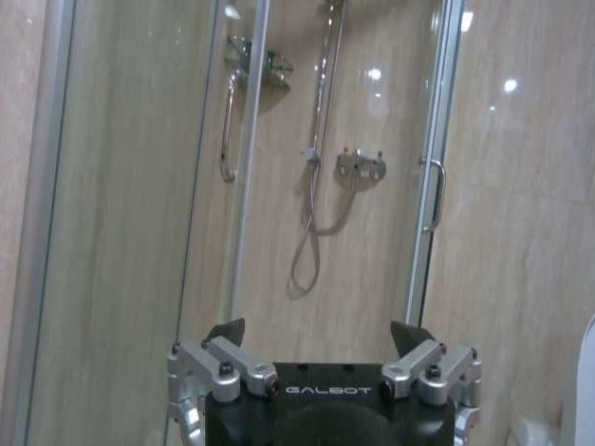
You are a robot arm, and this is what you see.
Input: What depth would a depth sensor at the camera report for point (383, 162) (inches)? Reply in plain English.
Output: Looks like 47.4 inches.
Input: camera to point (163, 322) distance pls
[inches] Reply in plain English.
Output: Approximately 23.7 inches.
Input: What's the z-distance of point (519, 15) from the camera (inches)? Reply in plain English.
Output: I'd estimate 44.4 inches.
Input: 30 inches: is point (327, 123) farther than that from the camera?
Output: Yes.
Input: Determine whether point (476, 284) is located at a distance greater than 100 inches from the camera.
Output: No.
